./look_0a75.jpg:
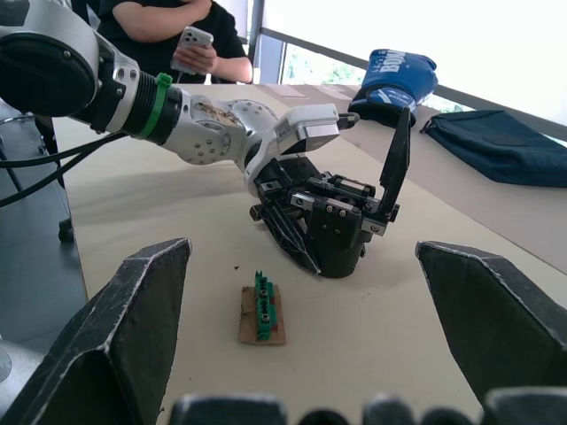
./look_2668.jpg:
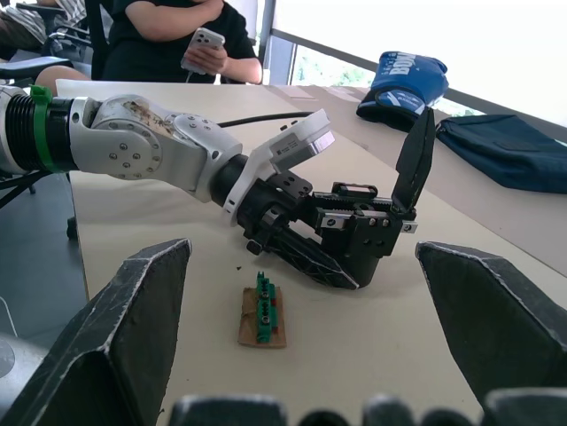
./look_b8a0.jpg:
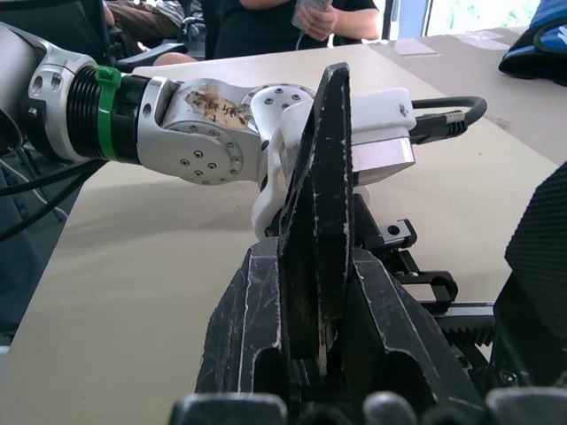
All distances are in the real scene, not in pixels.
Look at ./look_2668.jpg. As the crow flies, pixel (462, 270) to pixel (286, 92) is 77 cm.
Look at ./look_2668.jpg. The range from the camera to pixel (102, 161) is 27 cm.
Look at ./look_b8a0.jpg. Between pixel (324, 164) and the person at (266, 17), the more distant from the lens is the person at (266, 17).
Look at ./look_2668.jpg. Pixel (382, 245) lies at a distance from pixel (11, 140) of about 28 cm.
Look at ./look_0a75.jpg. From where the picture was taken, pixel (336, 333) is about 23 cm away.
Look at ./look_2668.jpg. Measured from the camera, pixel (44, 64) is 96 cm away.
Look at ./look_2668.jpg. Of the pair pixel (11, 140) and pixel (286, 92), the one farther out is pixel (286, 92).
